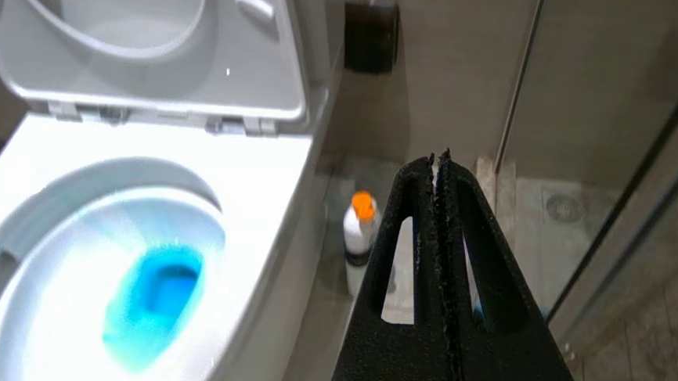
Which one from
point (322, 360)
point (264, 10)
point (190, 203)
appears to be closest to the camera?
point (264, 10)

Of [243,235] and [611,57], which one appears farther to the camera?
[611,57]

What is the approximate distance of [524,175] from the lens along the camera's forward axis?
3.588ft

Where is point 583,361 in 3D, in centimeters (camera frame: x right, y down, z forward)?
(44.8, 31.3, 87.5)

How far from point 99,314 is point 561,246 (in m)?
0.844

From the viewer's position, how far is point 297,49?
0.603 m

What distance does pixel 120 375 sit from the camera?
27.21 inches

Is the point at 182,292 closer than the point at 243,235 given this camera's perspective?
No

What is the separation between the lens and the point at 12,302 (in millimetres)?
670

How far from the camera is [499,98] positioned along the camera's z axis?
98.1 centimetres

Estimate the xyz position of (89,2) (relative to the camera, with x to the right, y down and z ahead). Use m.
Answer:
(-0.301, -0.228, 0.638)

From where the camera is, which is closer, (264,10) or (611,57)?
(264,10)

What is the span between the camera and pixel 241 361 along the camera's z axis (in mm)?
613

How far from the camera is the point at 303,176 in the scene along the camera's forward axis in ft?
2.206

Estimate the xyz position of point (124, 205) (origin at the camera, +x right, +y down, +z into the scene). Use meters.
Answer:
(-0.312, 0.022, 0.760)

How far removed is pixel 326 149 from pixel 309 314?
1.296 ft

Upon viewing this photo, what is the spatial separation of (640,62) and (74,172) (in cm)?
91.2

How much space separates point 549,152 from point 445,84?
0.898ft

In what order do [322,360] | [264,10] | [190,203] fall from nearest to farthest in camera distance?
[264,10] → [190,203] → [322,360]

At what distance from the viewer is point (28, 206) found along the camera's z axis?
680 mm

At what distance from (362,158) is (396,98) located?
213mm

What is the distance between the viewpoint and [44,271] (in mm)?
713

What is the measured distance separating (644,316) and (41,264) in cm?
102.6
